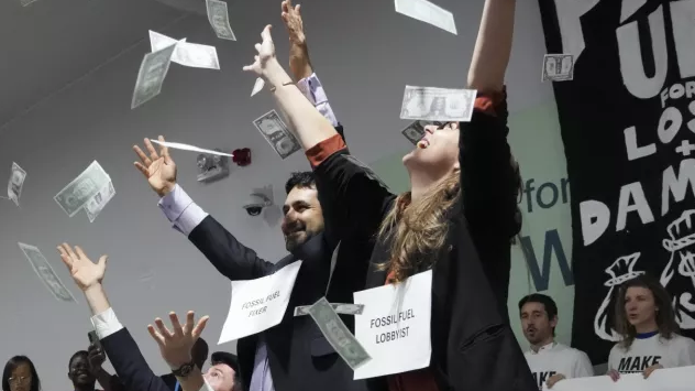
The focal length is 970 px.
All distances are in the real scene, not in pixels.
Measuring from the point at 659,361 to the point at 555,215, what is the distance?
0.80 m

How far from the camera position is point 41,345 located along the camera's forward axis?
21.8 feet

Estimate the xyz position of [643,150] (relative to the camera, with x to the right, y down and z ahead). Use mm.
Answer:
(1094, -167, 3708)

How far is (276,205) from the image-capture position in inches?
203

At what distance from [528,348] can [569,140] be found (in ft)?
2.72

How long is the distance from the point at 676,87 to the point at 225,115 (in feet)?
8.86

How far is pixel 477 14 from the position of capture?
428 centimetres

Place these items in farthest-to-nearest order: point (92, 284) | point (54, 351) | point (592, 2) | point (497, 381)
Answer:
point (54, 351), point (592, 2), point (92, 284), point (497, 381)

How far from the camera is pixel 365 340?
4.93 feet

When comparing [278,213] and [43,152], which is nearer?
[278,213]

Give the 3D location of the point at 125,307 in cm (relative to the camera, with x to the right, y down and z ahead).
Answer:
(-140, 71, 604)

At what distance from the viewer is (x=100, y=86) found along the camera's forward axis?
21.6 feet

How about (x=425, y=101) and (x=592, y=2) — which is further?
(x=592, y=2)

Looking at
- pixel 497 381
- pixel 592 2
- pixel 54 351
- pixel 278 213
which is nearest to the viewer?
pixel 497 381

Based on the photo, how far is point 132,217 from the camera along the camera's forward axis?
6.11 m

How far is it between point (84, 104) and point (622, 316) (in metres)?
4.36

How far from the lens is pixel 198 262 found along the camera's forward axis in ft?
18.4

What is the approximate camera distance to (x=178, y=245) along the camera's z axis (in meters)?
5.76

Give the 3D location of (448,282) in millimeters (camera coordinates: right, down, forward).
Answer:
(148, 129, 1458)

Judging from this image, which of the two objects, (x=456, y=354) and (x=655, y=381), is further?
(x=655, y=381)

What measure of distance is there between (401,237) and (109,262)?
16.3ft

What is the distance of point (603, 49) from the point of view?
3.87 metres

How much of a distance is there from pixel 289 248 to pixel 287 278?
35 cm
